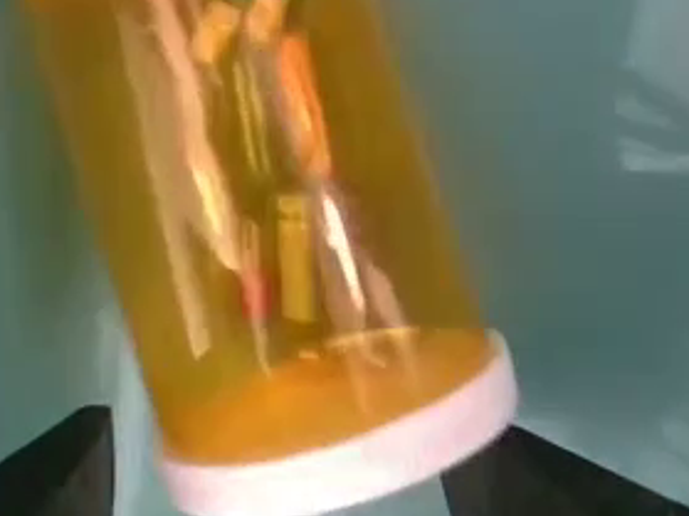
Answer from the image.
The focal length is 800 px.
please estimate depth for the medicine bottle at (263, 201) about 8.8 cm
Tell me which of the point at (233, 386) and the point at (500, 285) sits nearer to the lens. the point at (233, 386)
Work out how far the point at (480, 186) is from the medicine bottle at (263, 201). about 3.7 cm
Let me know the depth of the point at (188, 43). about 8.6 cm
